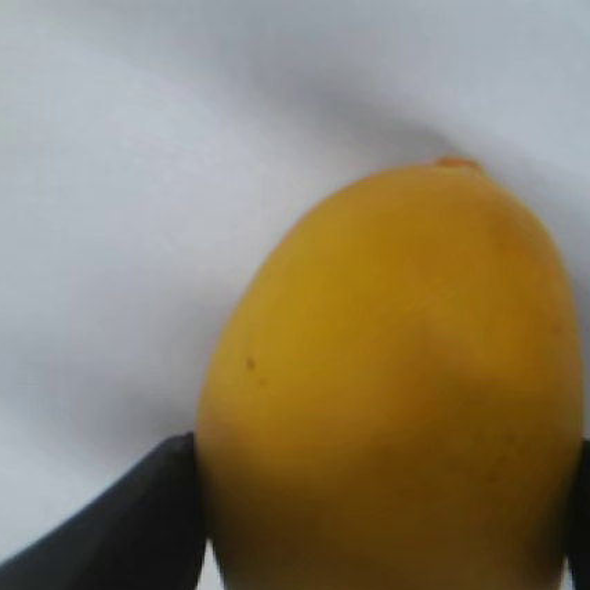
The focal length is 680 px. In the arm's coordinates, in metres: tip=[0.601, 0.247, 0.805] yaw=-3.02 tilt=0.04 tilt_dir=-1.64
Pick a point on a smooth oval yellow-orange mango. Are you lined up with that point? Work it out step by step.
Smooth oval yellow-orange mango: at (398, 415)
Where the gripper would land: (383, 486)
Error right in the picture ≈ 0.001 m
Error up in the picture ≈ 0.026 m
Picture right, in the arm's axes = (cos(yaw), sin(yaw)) = (cos(-3.02), sin(-3.02)) = (-0.993, -0.121)
Picture up, in the arm's axes = (-sin(yaw), cos(yaw)) = (0.121, -0.993)
Move = error right · picture right + error up · picture up = 0.001 · (-0.993, -0.121) + 0.026 · (0.121, -0.993) = (0.002, -0.026) m
New position = tip + move = (0.601, 0.247) + (0.002, -0.026) = (0.603, 0.221) m
Length of the move = √(0.002² + (-0.026)²) = 0.026 m
Lined up (within 0.02 m)? 0.026 ≥ 0.02, so no
